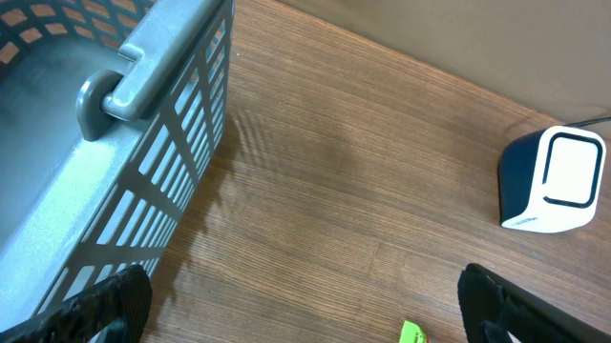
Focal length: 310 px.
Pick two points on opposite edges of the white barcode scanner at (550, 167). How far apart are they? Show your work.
Actual span ≈ 13.5 cm
Opposite edges: (542, 231), (556, 126)
Span in the image = √((556 - 542)² + (231 - 126)²) = 106 px
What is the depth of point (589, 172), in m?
0.36
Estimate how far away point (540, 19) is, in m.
0.35
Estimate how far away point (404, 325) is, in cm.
35.3
